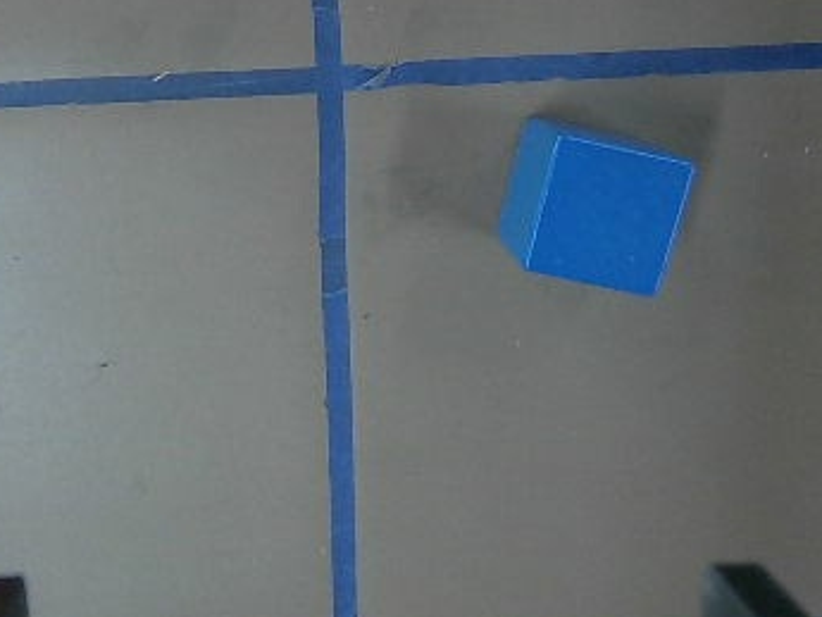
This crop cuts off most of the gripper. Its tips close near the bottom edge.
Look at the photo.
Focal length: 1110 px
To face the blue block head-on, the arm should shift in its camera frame up.
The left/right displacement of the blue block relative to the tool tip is 9.5 cm to the right.
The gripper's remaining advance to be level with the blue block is 22.2 cm.
